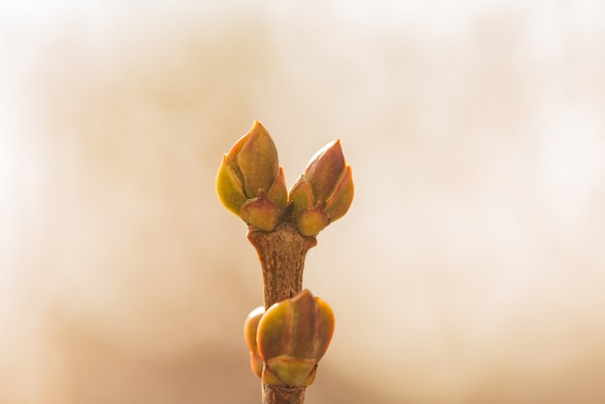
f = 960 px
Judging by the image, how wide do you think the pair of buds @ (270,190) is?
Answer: ~1.5 cm
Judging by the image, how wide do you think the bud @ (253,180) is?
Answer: ~0.7 cm
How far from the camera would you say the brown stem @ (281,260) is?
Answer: ~10.4 cm
